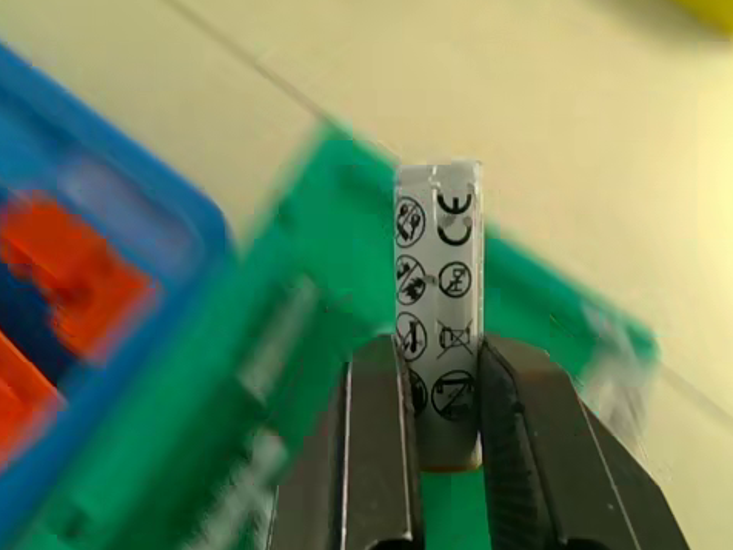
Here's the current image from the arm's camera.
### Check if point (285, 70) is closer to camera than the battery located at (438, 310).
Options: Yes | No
No

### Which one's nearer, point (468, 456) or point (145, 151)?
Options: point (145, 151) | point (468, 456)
point (468, 456)

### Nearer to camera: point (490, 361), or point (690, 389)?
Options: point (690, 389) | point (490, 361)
point (490, 361)

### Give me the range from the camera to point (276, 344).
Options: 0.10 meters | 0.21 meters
0.21 meters

